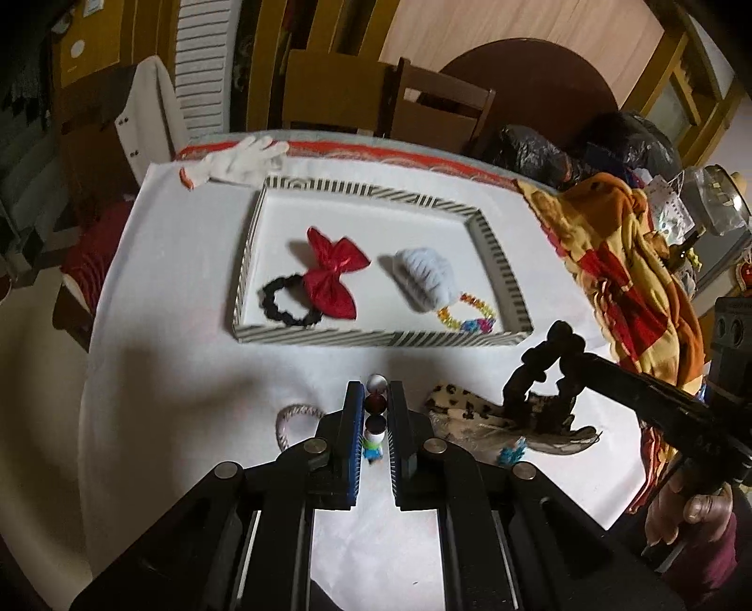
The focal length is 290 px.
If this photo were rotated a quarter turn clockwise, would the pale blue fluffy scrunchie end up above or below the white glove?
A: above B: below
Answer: B: below
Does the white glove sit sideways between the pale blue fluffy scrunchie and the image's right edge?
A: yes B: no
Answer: B: no
